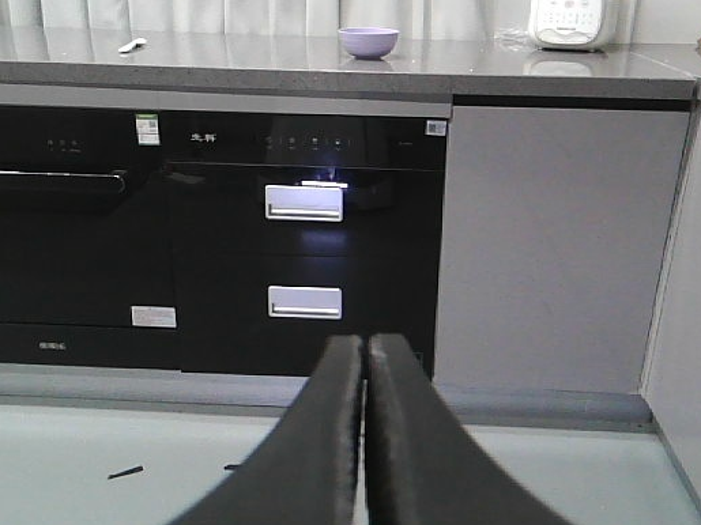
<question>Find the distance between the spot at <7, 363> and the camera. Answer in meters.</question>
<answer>1.637 meters</answer>
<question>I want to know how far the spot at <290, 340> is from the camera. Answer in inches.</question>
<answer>61.4 inches</answer>
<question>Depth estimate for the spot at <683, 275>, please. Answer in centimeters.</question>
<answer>130.4 centimeters</answer>
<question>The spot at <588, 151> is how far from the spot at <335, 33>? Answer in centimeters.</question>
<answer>85.4 centimeters</answer>
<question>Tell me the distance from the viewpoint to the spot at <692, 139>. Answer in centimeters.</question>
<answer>126.1 centimeters</answer>
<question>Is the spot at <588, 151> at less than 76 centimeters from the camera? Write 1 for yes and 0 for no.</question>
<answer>0</answer>
